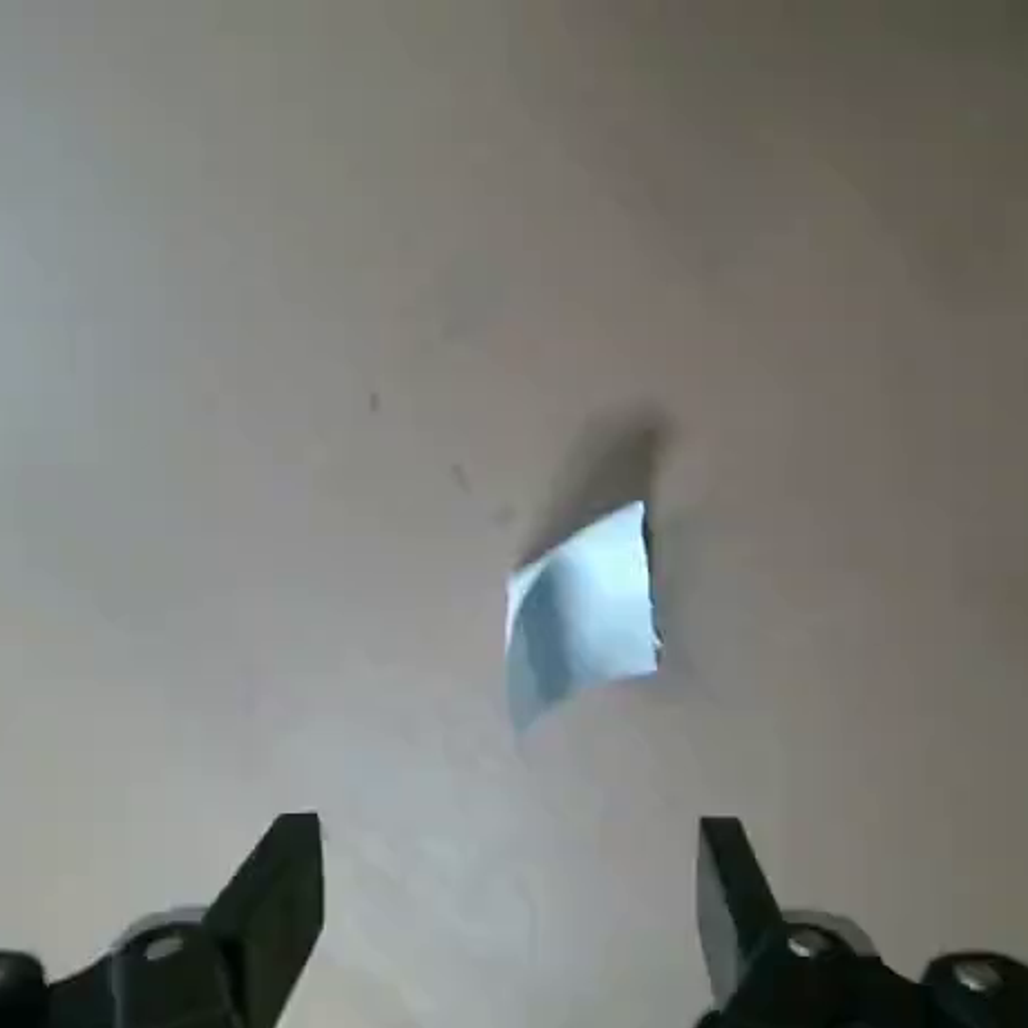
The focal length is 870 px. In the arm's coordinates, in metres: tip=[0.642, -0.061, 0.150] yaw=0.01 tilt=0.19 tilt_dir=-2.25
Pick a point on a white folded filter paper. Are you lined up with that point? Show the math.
White folded filter paper: pixel (584, 611)
Spot straight below the gripper: (587, 596)
Gap right in the picture ≈ -0.001 m
Gap up in the picture ≈ -0.006 m
Picture right, in the arm's axes = (cos(yaw), sin(yaw)) = (cos(0.01), sin(0.01)) = (1.000, 0.010)
Picture up, in the arm's axes = (-sin(yaw), cos(yaw)) = (-0.010, 1.000)
Move = gap right * picture right + gap up * picture up = -0.001 * (1.000, 0.010) + (-0.006) * (-0.010, 1.000) = (-0.001, -0.006) m
Target = tip + move = (0.642, -0.061) + (-0.001, -0.006) = (0.641, -0.067) m
Distance to move = sqrt((-0.001)^2 + (-0.006)^2) = 0.006 m
Lined up (within 0.02 m)? 0.006 < 0.02, so yes
